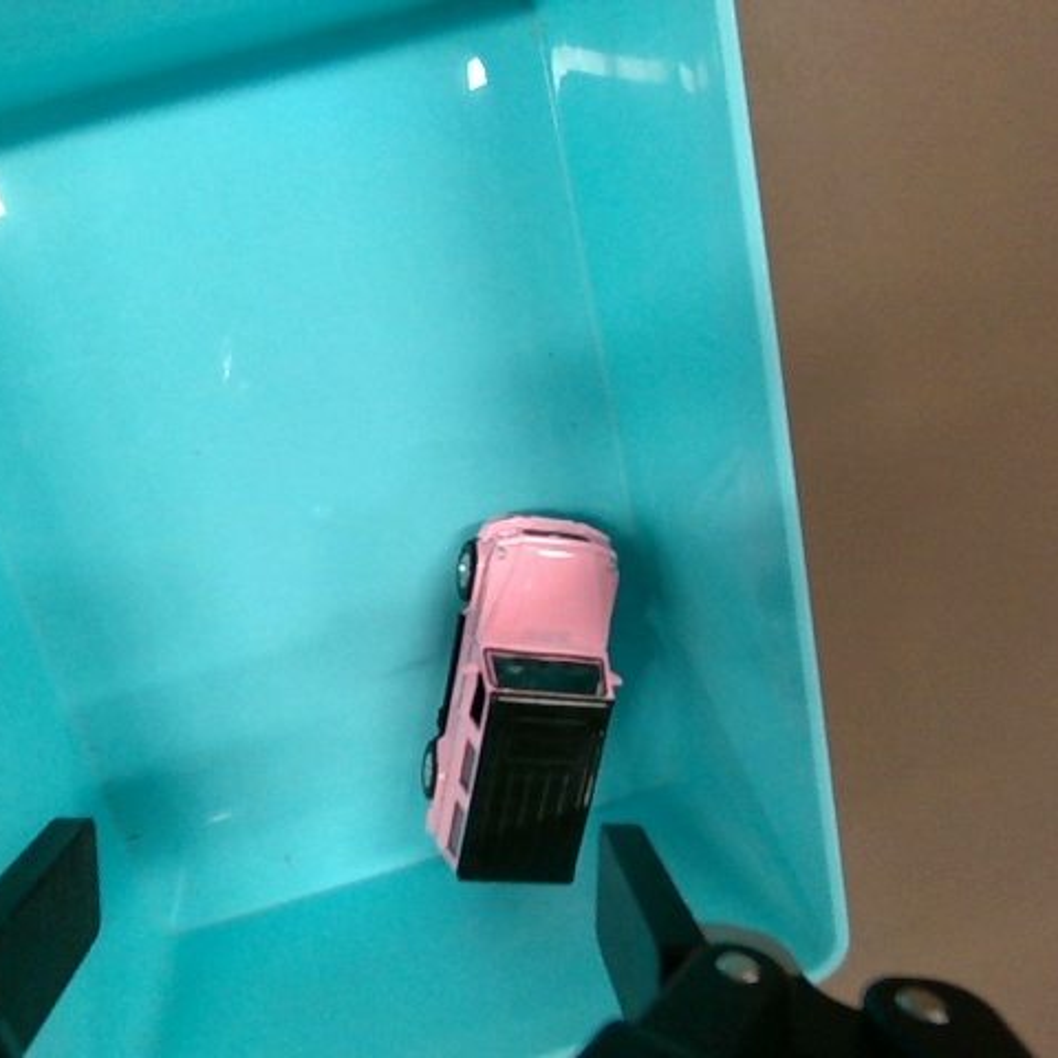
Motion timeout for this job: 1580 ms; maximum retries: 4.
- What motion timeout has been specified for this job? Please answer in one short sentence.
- The motion timeout is 1580 ms.
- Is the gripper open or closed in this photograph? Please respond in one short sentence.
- The gripper is open.
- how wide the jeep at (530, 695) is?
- The jeep at (530, 695) is approximately 60 millimeters in width.
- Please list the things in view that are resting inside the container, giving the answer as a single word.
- Car
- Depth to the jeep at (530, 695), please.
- The z-distance from the camera to the jeep at (530, 695) is 296 millimeters.
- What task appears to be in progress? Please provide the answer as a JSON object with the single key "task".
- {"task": "picking up a pink toy car from a turquoise bin"}
